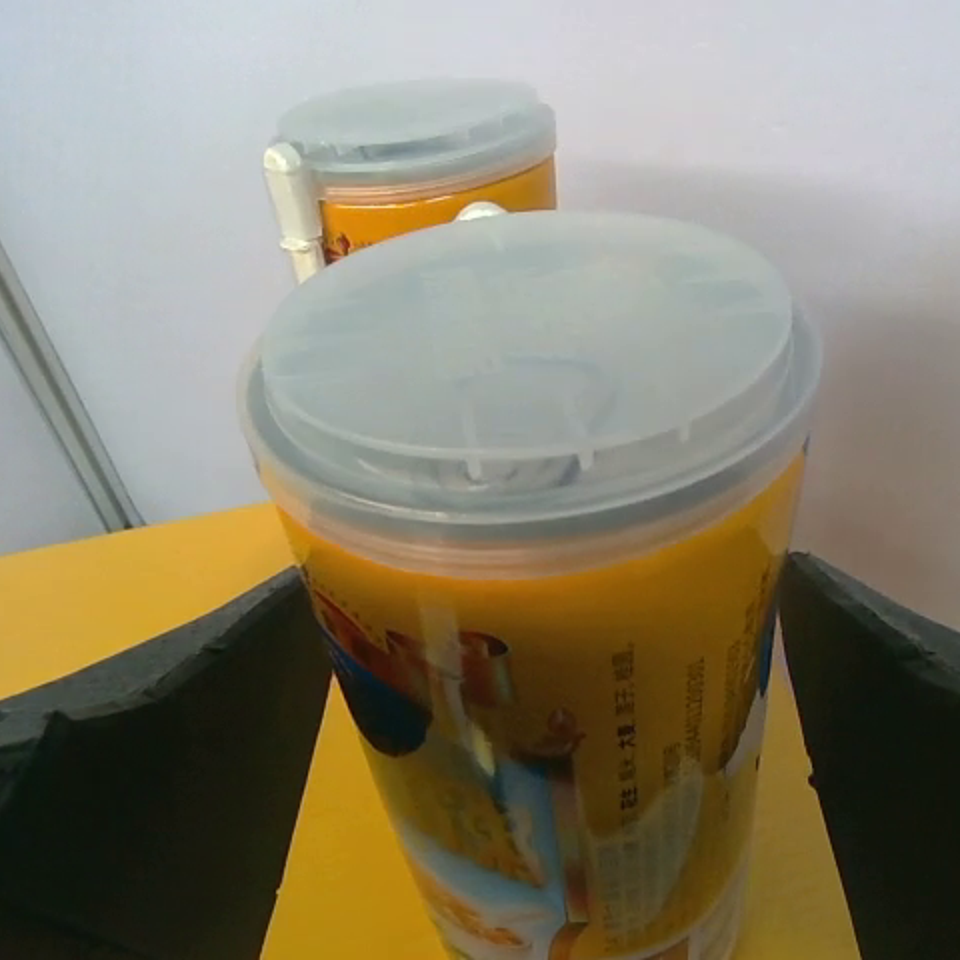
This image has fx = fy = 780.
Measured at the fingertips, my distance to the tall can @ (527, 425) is 0.081 m.
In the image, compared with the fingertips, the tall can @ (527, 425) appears higher.
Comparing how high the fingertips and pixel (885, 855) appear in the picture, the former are higher.
